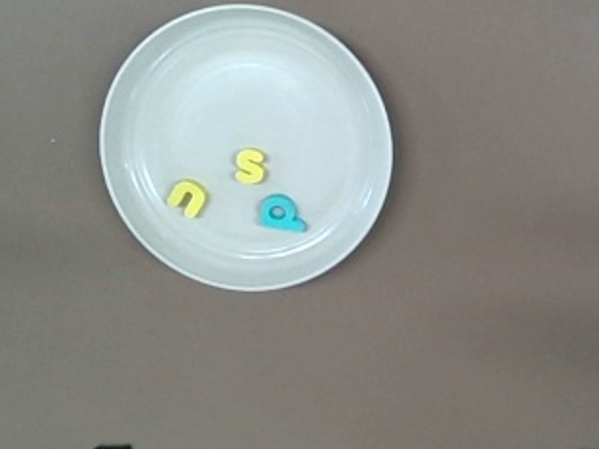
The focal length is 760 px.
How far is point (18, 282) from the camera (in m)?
0.557
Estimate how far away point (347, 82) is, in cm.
51.1
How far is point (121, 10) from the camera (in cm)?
51.3
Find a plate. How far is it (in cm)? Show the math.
Pixel: (246, 131)
Edges: (100, 148), (391, 148)
Apparent span = 391 - 100 = 291 px
True span ≈ 19.9 cm
Depth = focal length × true span / apparent span = 760 × 19.9 / 291 = 52.0 cm
